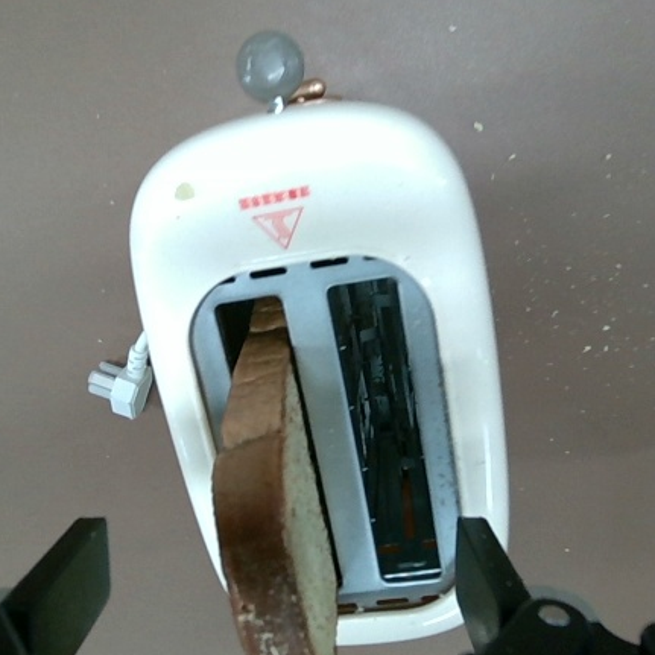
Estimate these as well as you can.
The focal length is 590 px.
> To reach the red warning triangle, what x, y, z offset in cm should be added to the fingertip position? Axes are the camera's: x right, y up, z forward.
(-0.3, 9.0, 3.5)
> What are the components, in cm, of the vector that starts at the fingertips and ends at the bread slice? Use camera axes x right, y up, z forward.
(-0.2, 0.0, -0.7)
